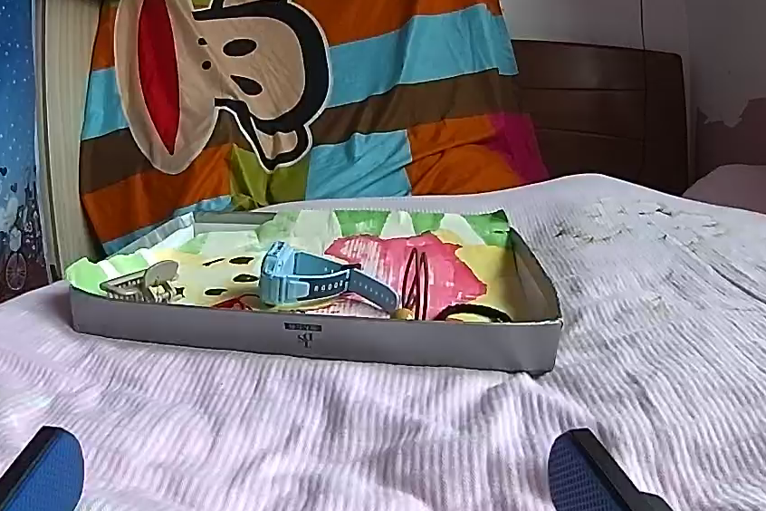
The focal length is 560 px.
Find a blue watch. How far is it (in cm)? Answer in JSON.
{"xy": [292, 278], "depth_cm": 41.2}
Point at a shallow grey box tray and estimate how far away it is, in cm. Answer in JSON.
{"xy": [523, 344], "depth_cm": 32.2}
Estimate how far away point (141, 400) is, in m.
0.302
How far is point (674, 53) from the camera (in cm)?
149.3
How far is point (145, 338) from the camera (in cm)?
36.9
